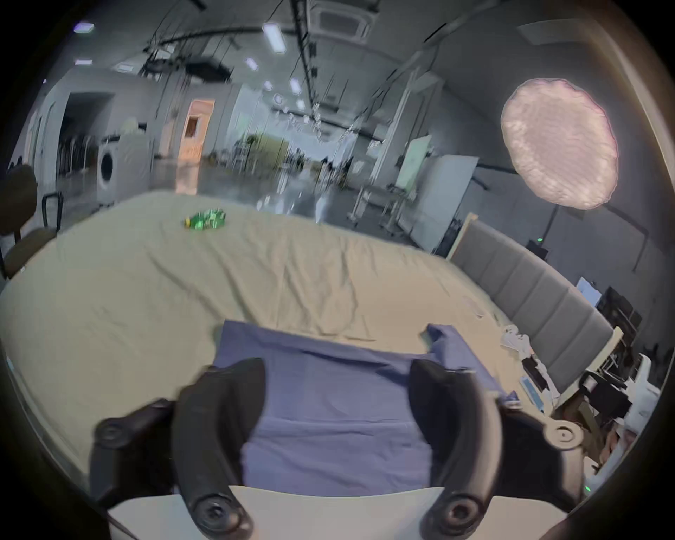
Can you tell how far the surface at (353, 373) is from the camera (metres)? Just the number.
0.324

Out of the surface at (300, 232) and the surface at (212, 224), which is closer in?
surface at (212, 224)

Distance of the surface at (384, 253) from the lens (metres)? Just the number.
0.934

Depth reading at the surface at (408, 244) (metres)? Just the number.
3.323

Estimate the distance from the camera to the surface at (210, 182). I need it in metres. Just the number.
3.217

In the actual world, the surface at (212, 224) is how far from the surface at (353, 373) (metres)? Just the number.
0.667

